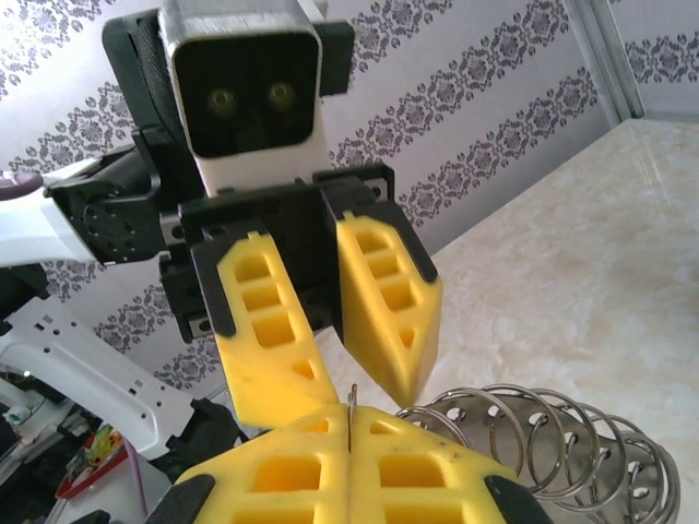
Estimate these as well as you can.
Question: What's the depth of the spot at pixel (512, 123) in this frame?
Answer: Close to 0.725 metres.

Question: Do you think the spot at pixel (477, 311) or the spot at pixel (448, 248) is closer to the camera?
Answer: Should be the spot at pixel (477, 311).

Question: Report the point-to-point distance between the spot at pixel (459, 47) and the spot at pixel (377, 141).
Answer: My estimate is 0.190 metres.

